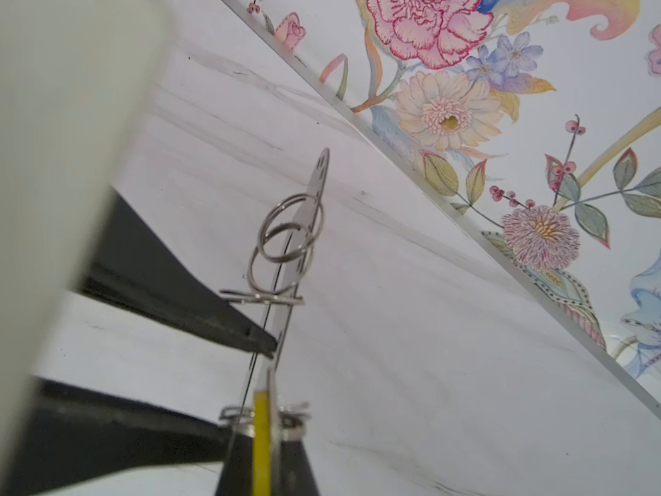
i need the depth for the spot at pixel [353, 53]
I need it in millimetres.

I'd estimate 616 mm.

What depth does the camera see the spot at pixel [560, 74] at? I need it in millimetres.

496 mm from the camera.

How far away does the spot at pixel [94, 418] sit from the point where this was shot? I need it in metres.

The camera is 0.080 m from the spot at pixel [94, 418].

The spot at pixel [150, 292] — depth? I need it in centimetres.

It's roughly 8.9 cm from the lens.

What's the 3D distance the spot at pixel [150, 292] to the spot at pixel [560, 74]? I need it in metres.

Around 0.533 m.

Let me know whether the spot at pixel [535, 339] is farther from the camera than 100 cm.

No

